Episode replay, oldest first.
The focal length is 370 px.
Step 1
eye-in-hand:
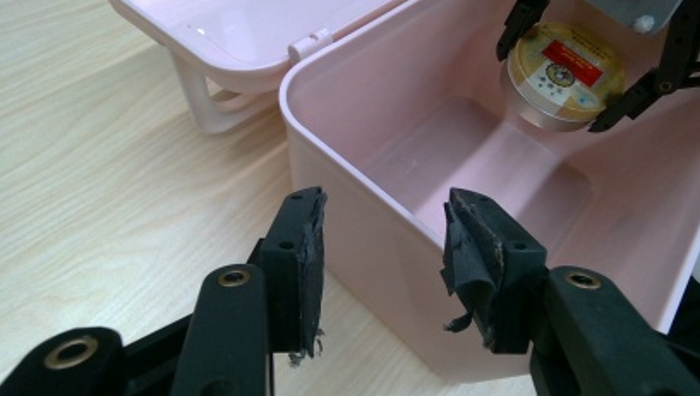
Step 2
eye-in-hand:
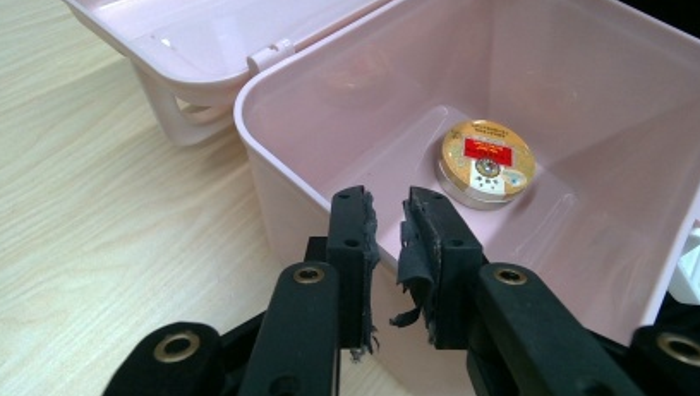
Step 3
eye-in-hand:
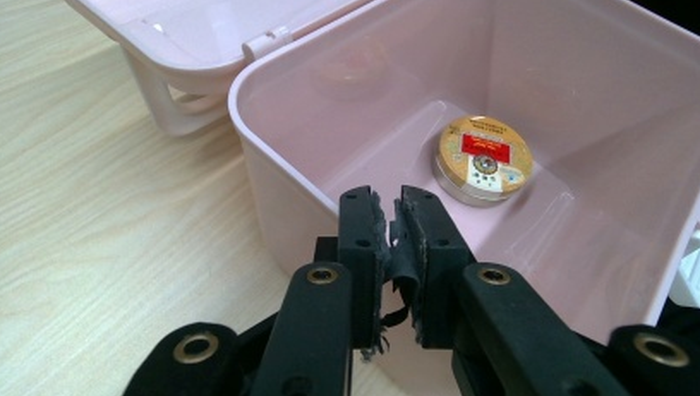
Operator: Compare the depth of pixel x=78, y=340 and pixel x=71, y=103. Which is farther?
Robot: pixel x=71, y=103
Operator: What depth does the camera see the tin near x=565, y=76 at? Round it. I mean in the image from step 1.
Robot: 22 centimeters
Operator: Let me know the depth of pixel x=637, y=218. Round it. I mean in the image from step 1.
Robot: 20 centimeters
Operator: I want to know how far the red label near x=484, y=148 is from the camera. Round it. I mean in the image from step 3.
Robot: 27 centimeters
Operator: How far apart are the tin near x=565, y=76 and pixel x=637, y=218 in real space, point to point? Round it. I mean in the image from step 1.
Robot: 9 centimeters
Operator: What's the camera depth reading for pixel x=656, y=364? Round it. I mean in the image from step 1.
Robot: 5 centimeters
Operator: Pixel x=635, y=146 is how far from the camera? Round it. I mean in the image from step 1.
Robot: 26 centimeters
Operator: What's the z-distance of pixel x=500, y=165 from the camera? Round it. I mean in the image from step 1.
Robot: 30 centimeters
